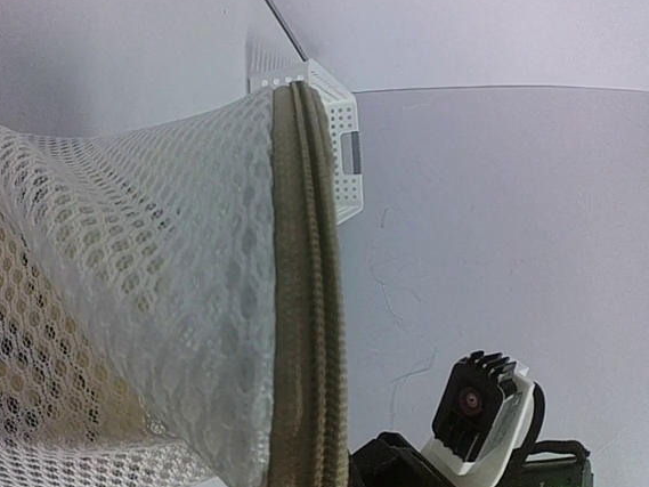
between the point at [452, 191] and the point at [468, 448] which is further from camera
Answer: point at [452, 191]
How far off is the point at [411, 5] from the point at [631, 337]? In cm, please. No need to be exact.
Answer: 80
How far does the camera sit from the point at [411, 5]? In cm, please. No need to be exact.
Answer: 56
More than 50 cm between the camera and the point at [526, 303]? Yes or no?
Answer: yes
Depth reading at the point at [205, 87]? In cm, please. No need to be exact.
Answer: 35
